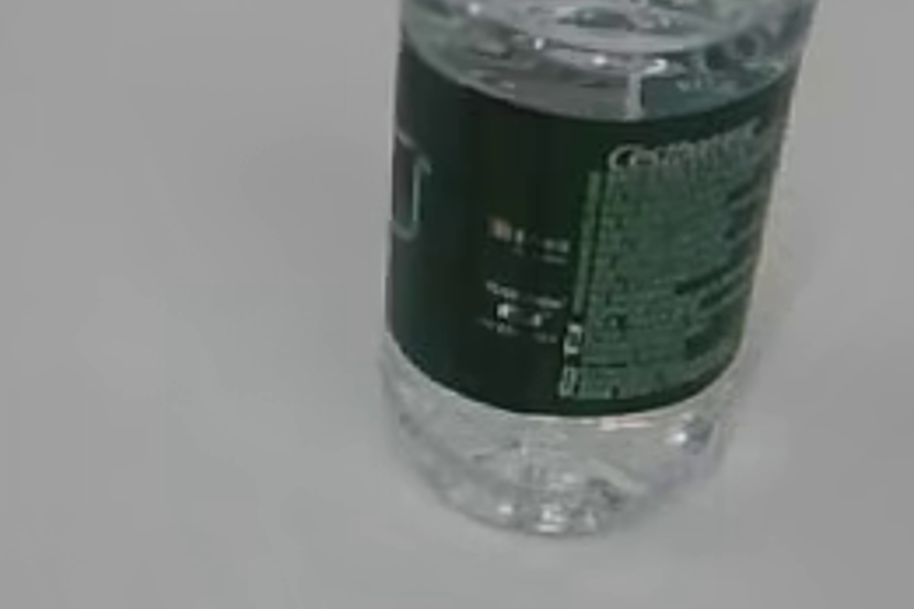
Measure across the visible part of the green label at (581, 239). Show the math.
Physical size ≈ 5.6 cm
Edges: (393, 224), (759, 254)
Size in pixels = √((759 - 393)² + (254 - 224)²) = 367 px
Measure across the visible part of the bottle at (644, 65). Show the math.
Physical size ≈ 5.6 cm
Edges: (400, 43), (794, 79)
Size in pixels = √((794 - 400)² + (79 - 43)²) = 396 px
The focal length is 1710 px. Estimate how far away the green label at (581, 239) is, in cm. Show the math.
Depth = focal length · physical size / size in pixels = 1710 · 5.6 / 367 = 26.1 cm
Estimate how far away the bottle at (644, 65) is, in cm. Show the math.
Depth = focal length · physical size / size in pixels = 1710 · 5.6 / 396 = 24.2 cm
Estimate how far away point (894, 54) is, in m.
0.410
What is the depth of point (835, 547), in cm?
28.5
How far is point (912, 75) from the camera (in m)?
0.403
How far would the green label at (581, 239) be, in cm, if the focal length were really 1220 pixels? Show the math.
Depth = focal length · physical size / size in pixels = 1220 · 5.6 / 367 = 18.6 cm
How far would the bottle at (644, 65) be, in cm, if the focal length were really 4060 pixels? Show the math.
Depth = focal length · physical size / size in pixels = 4060 · 5.6 / 396 = 57.4 cm
